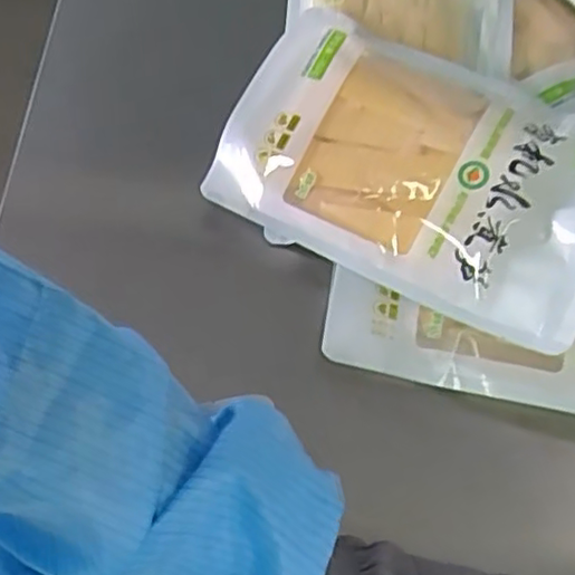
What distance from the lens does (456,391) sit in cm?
45.1

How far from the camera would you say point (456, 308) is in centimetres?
45.8

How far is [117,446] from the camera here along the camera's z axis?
27.0cm

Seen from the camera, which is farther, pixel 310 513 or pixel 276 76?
pixel 276 76

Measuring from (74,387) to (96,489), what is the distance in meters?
0.041

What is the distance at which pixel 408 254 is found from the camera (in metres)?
0.463

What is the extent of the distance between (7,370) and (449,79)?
1.163 ft

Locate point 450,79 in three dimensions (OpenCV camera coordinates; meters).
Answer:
(0.102, -0.132, 0.487)

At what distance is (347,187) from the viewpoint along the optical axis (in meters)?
0.473

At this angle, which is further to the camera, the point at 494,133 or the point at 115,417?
the point at 494,133

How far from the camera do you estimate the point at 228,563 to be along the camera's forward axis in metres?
0.311

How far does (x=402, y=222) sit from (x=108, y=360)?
9.71 inches

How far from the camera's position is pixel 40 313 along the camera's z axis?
26.3 centimetres

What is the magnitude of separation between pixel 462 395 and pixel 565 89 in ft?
0.736

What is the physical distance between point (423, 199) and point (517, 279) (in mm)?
75

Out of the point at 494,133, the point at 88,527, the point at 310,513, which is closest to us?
the point at 88,527

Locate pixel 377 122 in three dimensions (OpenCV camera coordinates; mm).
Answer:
(56, -106, 481)

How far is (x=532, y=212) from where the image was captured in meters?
0.459

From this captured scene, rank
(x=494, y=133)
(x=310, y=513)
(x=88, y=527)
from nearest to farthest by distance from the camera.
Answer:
(x=88, y=527) < (x=310, y=513) < (x=494, y=133)

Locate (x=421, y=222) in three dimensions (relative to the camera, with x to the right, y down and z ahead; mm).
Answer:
(81, -39, 460)

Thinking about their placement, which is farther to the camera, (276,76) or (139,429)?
(276,76)

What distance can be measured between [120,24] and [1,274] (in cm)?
49.5

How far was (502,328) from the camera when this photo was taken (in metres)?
0.449
